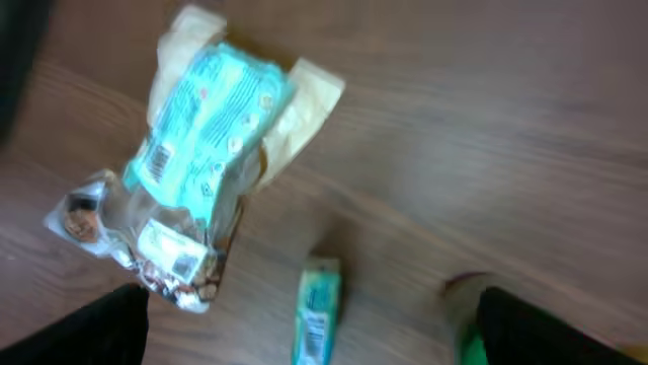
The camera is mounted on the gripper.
<question>How far off is the point at <224, 128> from whoever took this picture? Reply in plain English.</question>
<answer>From the viewpoint of this photo, the point at <224, 128> is 22.5 centimetres away.</answer>
<question>What is the true 3D distance from the point at <70, 89> to the point at <224, 128>? Reply in plain English.</question>
<answer>The vector from the point at <70, 89> to the point at <224, 128> has a length of 20.0 centimetres.</answer>
<question>camera to the point at <643, 86> distance pls
Reply in plain English.</question>
<answer>The camera is separated from the point at <643, 86> by 22.7 centimetres.</answer>
<question>Can you see whether the point at <577, 123> or the point at <217, 306> is farther from the camera? Reply in plain English.</question>
<answer>Looking at the point at <577, 123> and the point at <217, 306>, the one further back is the point at <217, 306>.</answer>
<question>whats closer to the camera the point at <351, 77> or the point at <70, 89>
Reply in plain English.</question>
<answer>Between the point at <70, 89> and the point at <351, 77>, the nearer to the camera turns out to be the point at <351, 77>.</answer>
<question>distance camera the point at <393, 63>
Reply in plain English.</question>
<answer>The point at <393, 63> appears at a camera distance of 25.7 centimetres.</answer>
